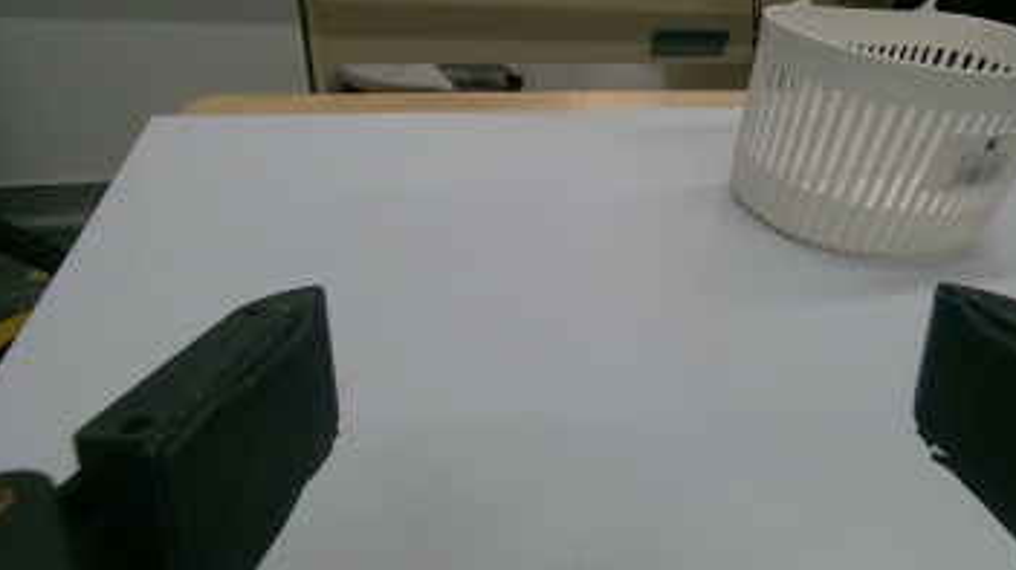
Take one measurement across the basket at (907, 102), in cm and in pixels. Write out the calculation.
True span: about 14.6 cm
Opposite edges: (764, 19), (1014, 177)
Span in pixels = sqrt((1014 - 764)^2 + (177 - 19)^2) = 296 px
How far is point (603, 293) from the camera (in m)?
0.283
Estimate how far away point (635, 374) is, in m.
0.242
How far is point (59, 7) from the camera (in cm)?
116.5
